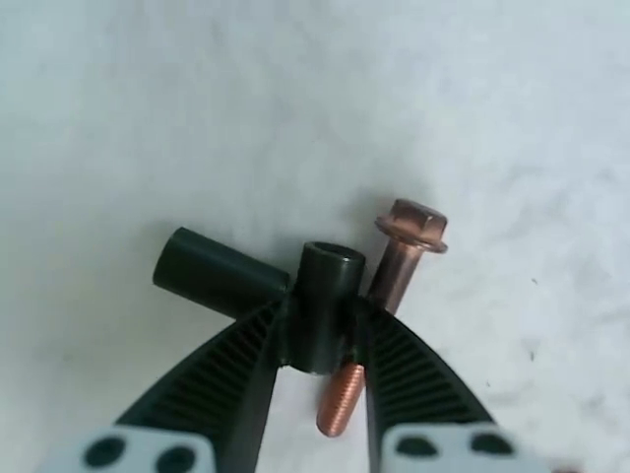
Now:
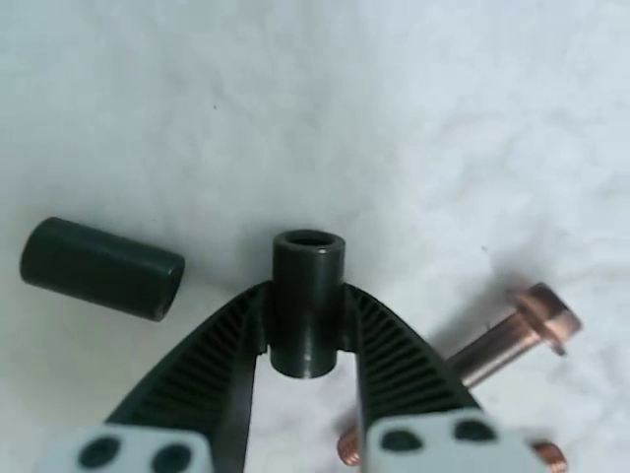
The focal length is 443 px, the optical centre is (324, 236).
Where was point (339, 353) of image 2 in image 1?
hidden
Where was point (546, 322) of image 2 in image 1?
moved
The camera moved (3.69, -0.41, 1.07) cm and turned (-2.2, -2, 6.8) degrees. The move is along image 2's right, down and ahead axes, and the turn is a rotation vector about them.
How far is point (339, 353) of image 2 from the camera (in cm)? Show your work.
Same point in image 1: hidden, so can't triangulate
Depth: about 13.7 cm
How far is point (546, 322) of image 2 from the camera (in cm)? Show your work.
Same point in image 1: it moved, so can't triangulate
Depth: about 11.6 cm
